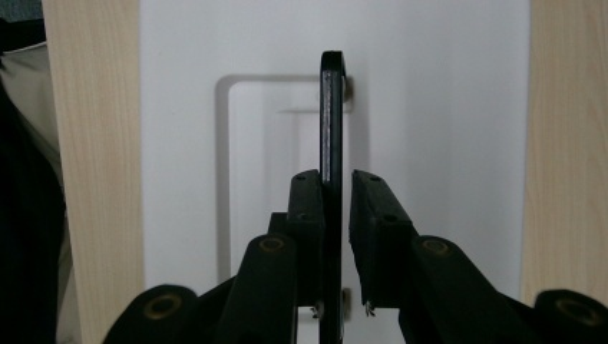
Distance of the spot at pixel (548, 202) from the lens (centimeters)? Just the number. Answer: 29.8
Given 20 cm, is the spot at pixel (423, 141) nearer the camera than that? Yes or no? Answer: No.
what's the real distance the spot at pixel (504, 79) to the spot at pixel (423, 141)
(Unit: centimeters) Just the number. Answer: 9.5
